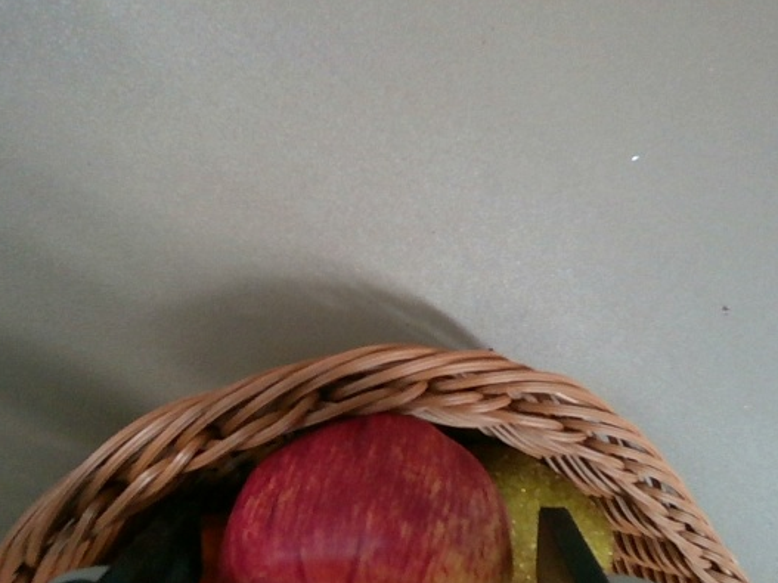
For the TCP to aim directly at the basket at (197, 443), the required in-plane correction is 4.0 cm to the left and 3.5 cm up.
The Euclidean distance from the gripper fingertips to the apple at (366, 560) is 5.1 cm.
